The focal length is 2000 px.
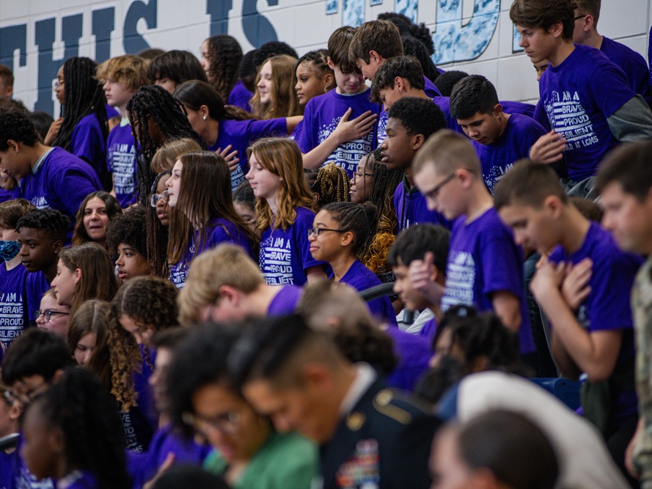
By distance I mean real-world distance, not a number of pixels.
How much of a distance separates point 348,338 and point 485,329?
1.36ft

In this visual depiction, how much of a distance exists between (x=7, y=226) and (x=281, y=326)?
7539 mm

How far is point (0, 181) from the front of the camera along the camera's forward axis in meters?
15.1

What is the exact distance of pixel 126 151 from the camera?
44.9 feet

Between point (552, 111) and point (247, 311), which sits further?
point (552, 111)

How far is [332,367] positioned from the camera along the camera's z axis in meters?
5.00

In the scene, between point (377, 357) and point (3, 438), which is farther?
point (3, 438)

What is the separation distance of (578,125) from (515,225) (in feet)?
10.6

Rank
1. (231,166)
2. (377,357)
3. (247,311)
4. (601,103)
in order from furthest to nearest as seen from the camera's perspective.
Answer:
(231,166) → (601,103) → (247,311) → (377,357)

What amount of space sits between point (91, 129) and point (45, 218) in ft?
9.46

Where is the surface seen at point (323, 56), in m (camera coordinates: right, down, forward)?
(-0.02, -1.23, 13.15)

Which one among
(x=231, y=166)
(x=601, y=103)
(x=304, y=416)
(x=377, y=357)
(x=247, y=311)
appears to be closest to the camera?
(x=304, y=416)

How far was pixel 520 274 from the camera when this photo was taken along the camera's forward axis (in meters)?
7.03

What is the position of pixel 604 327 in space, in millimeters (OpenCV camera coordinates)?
(874, 260, 6287)

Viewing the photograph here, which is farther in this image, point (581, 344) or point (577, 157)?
point (577, 157)

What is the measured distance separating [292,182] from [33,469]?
3.88 metres

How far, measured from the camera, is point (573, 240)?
6.55m

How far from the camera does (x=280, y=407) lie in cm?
492

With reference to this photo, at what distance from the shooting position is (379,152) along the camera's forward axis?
1076cm

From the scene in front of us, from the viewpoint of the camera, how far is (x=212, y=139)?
12.8 meters

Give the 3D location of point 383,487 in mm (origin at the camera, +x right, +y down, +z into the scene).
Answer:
(141, 592, 4890)

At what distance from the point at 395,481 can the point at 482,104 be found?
16.9 feet

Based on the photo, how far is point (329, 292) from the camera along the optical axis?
258 inches
